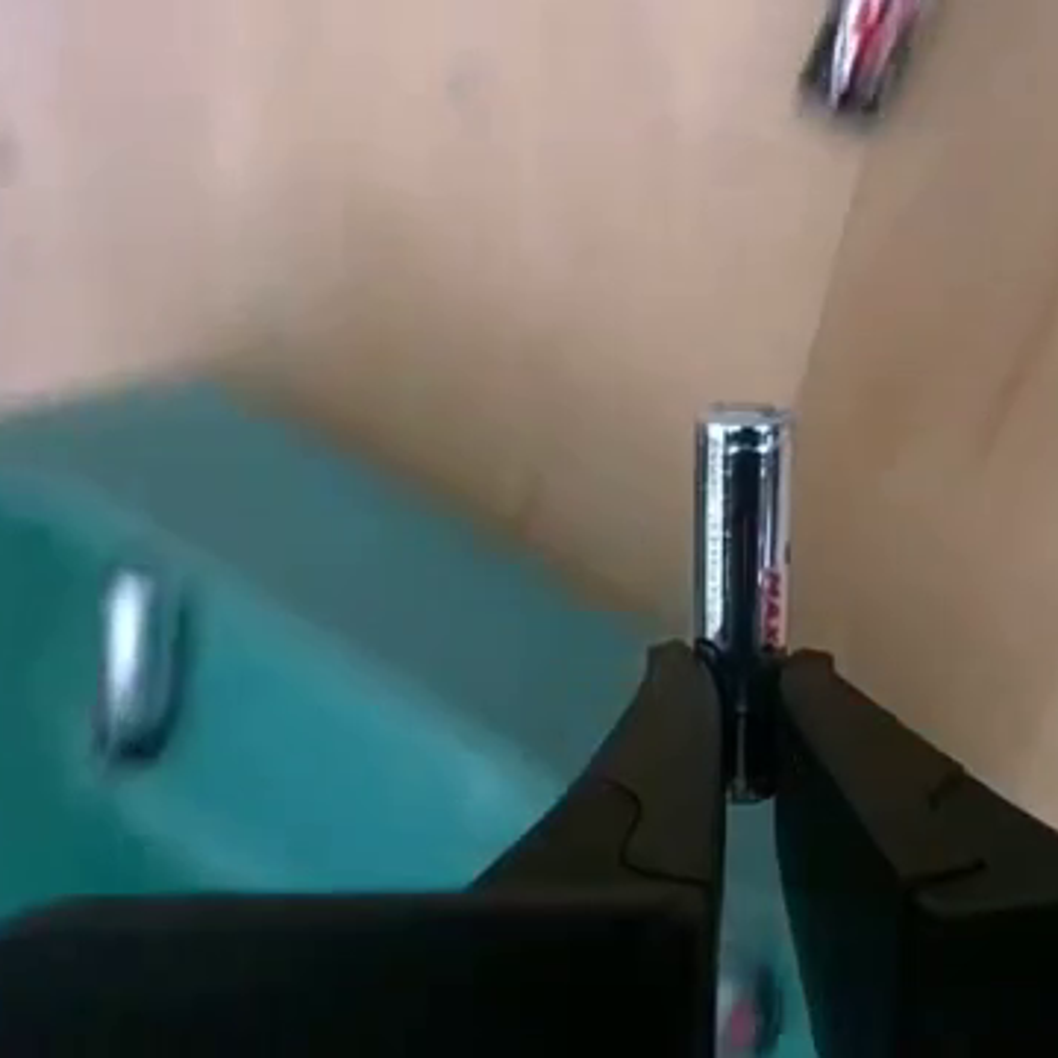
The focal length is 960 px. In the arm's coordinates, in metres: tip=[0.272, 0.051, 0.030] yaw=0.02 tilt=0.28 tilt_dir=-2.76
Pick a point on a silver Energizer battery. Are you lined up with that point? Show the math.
Silver Energizer battery: at (742, 442)
Where the gripper would land: (806, 554)
Offset right in the image ~ -0.002 m
Offset up in the image ~ 0.032 m
Image right, in the arm's axes = (cos(yaw), sin(yaw)) = (cos(0.02), sin(0.02)) = (1.000, 0.020)
Image up, in the arm's axes = (-sin(yaw), cos(yaw)) = (-0.020, 1.000)
Move = offset right * image right + offset up * image up = -0.002 * (1.000, 0.020) + 0.032 * (-0.020, 1.000) = (-0.003, 0.032) m
Target = tip + move = (0.272, 0.051) + (-0.003, 0.032) = (0.269, 0.083) m
Distance to move = sqrt((-0.003)**2 + 0.032**2) = 0.032 m
Lined up (within 0.02 m)? 0.032 >= 0.02, so no
